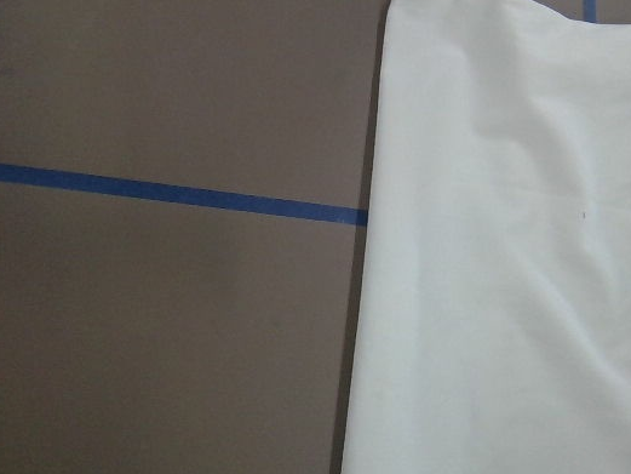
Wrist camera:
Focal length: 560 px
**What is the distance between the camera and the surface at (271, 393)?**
30.6 cm

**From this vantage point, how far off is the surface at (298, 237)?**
32.6 cm

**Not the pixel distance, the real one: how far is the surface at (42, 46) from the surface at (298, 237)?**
18.4 cm

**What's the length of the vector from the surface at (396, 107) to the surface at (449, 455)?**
20.7 cm

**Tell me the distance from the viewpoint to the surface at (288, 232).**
32.6 cm

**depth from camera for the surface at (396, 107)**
35.1 cm

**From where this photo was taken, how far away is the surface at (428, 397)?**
31.5 cm

